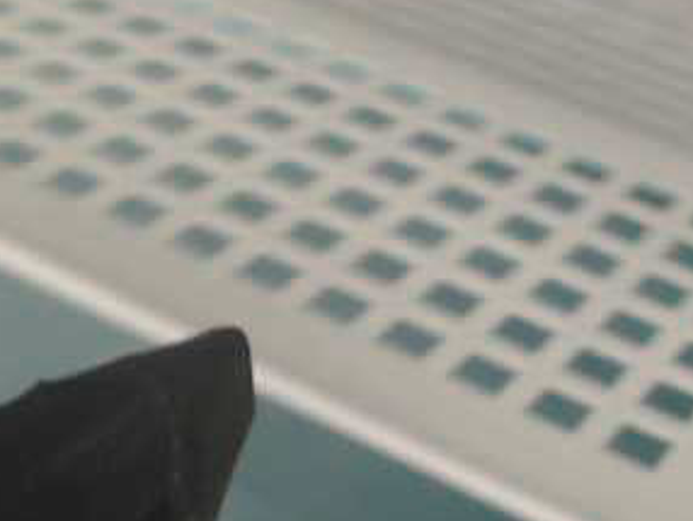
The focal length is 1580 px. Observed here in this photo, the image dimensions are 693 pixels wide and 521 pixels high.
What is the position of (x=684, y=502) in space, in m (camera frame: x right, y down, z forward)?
(0.055, 0.039, 0.252)

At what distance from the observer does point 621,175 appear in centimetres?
32.5

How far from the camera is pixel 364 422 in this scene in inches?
10.14

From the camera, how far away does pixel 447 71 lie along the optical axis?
347 millimetres

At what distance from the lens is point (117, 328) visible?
1.477 ft

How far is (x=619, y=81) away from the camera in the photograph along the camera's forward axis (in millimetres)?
333

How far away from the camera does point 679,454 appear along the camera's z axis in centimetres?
26.3

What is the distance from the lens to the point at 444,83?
0.348 meters

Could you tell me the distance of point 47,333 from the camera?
1.522 feet

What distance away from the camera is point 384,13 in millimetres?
353

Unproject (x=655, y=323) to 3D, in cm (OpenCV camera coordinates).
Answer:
(5.8, 1.2, 29.1)
